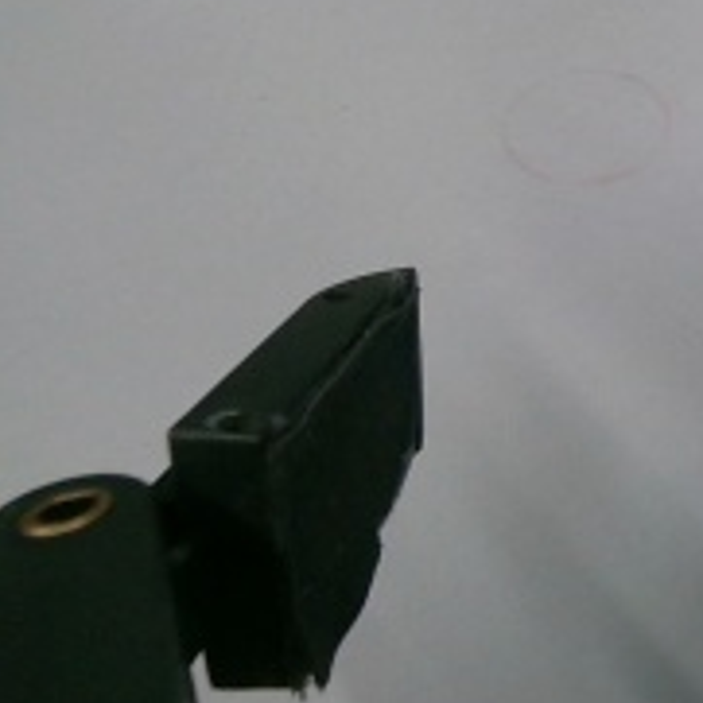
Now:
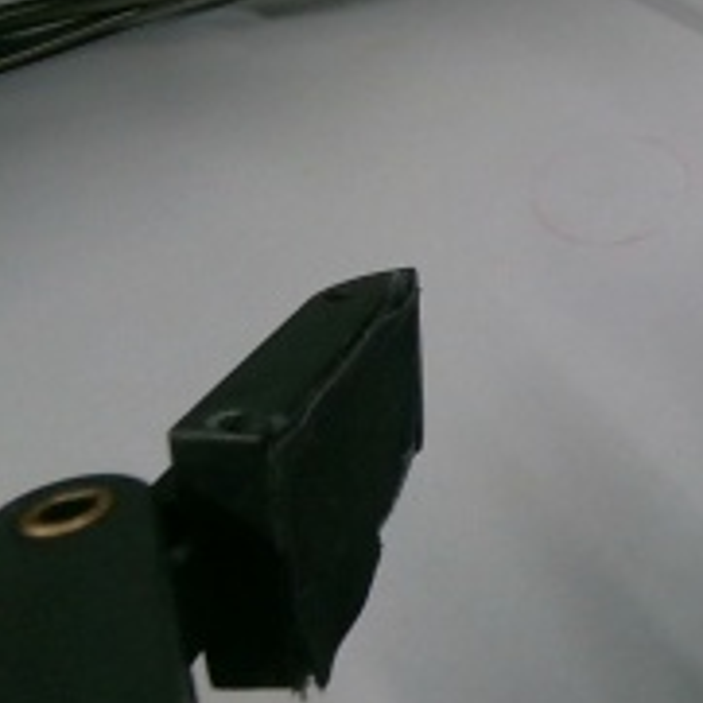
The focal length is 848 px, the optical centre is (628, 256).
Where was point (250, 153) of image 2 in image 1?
[201, 77]
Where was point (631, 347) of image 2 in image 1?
[604, 290]
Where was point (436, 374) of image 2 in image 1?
hidden
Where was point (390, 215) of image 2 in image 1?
[351, 147]
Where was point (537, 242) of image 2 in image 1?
[508, 179]
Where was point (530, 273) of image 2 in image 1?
[499, 211]
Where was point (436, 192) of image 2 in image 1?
[401, 124]
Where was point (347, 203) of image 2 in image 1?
[305, 133]
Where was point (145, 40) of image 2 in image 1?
out of view
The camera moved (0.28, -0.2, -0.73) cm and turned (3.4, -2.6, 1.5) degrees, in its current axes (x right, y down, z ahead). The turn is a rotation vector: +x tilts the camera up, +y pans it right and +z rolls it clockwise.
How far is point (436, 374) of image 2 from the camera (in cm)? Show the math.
Match in image 1: hidden, so can't triangulate
Depth: about 17.6 cm
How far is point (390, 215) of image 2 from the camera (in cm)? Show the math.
Match in image 1: (351, 147)
Lens distortion: small
Without the rotation = (351, 147) rotated by (-3.4, 2.6, -1.5) degrees = (392, 206)
Shift in y = 206 - 215 = -9 px, too small to triangulate
Depth: about 21.1 cm
